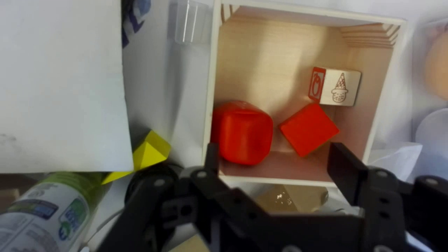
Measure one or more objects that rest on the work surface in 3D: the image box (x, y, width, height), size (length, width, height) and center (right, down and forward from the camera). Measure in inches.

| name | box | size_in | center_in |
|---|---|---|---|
| yellow block | [102, 131, 69, 53] | [2.4, 0.9, 1.2] | [-3.2, 1.0, 9.3] |

